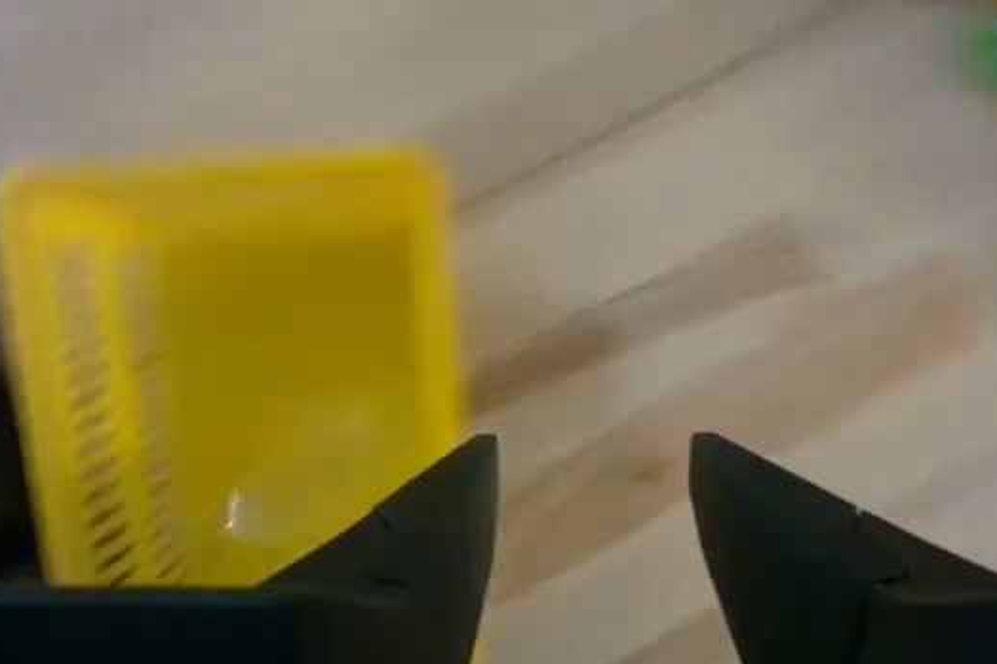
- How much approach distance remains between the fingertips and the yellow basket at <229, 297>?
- The yellow basket at <229, 297> is 11.3cm ahead.
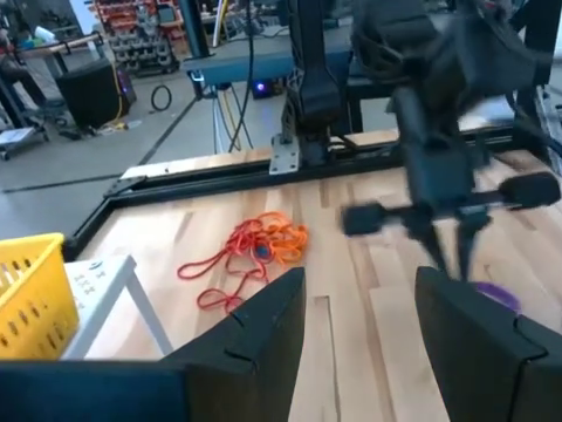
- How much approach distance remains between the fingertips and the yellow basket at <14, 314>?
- The yellow basket at <14, 314> is 5.2cm ahead.
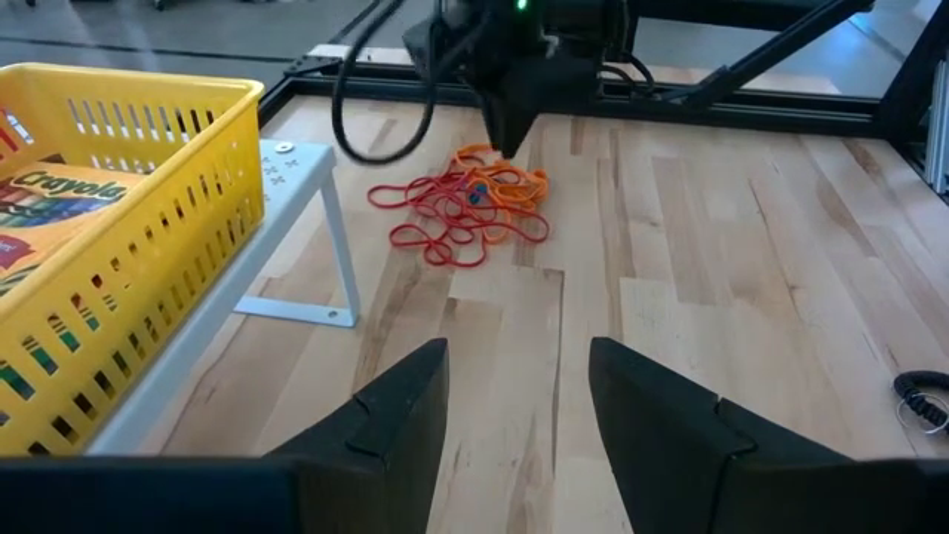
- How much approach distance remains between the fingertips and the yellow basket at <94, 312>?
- The yellow basket at <94, 312> is 1.8cm ahead.
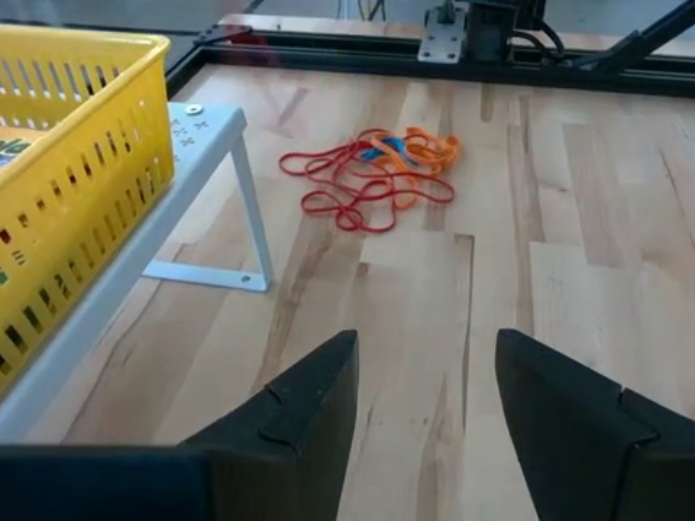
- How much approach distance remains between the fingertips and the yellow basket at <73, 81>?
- The yellow basket at <73, 81> is 10.5cm ahead.
